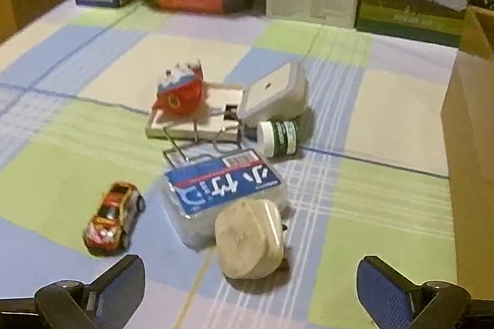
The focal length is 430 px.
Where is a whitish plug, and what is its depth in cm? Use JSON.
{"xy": [250, 237], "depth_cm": 26.7}
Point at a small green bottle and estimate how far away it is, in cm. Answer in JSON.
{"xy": [279, 135], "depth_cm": 36.9}
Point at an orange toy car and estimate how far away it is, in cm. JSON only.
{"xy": [114, 217], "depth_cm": 29.7}
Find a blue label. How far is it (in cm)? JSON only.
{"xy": [223, 193], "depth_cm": 30.3}
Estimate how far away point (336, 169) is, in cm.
37.2
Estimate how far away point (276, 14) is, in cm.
60.5
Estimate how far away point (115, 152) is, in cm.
37.9
